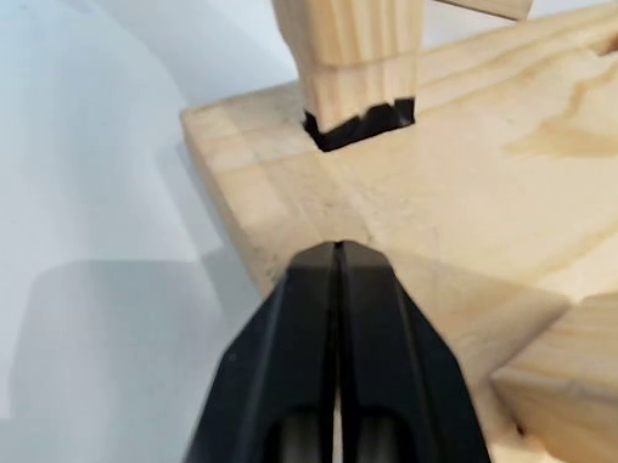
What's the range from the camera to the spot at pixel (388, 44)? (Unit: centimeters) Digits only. 11.4
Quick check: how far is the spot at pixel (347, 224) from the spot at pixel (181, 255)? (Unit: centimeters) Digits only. 5.9
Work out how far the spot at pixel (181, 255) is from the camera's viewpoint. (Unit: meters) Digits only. 0.130
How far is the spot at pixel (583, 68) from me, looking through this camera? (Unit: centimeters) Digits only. 16.2
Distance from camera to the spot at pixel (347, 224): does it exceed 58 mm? yes
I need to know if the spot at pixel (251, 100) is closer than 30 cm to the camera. yes
